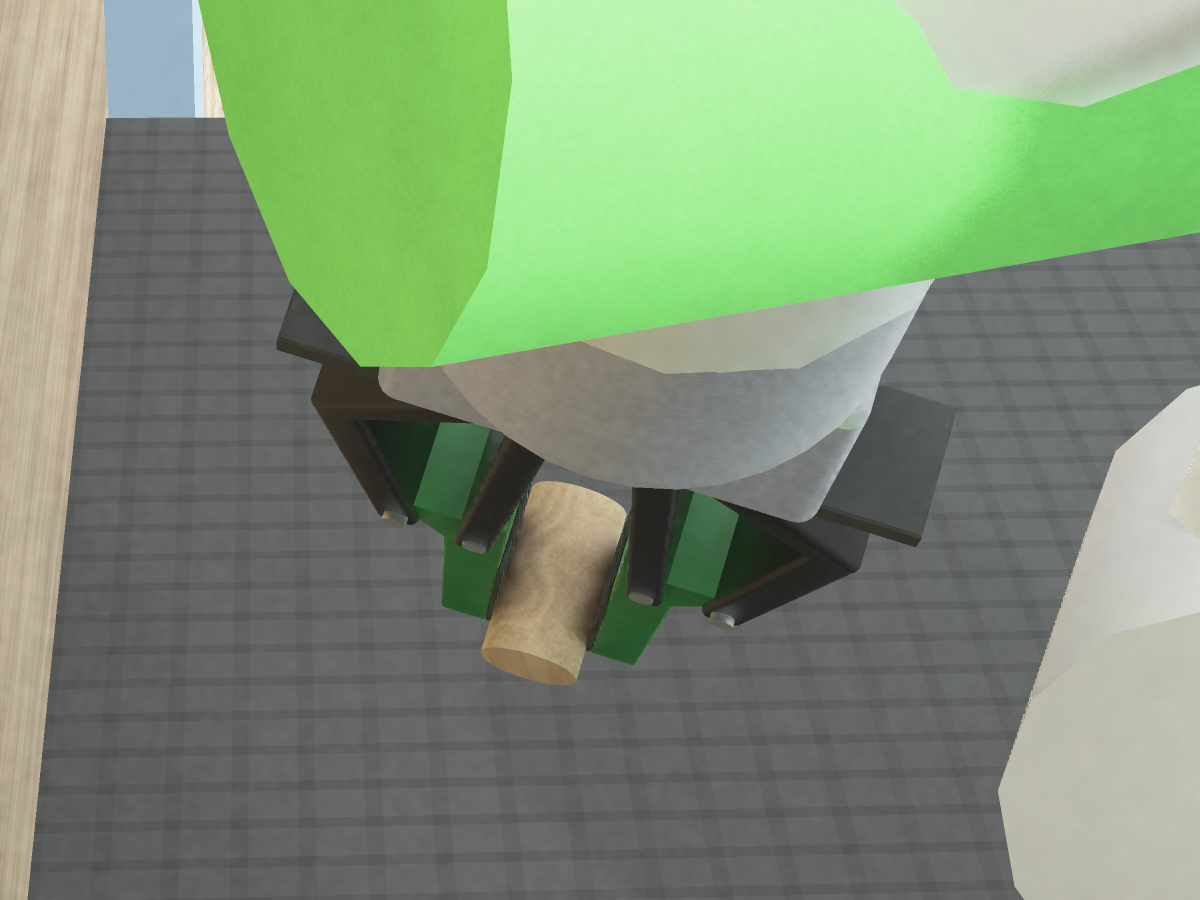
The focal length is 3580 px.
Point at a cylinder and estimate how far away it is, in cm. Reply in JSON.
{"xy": [553, 583], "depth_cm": 68.8}
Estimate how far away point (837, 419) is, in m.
0.506
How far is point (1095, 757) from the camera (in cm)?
66.6
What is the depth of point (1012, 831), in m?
0.678
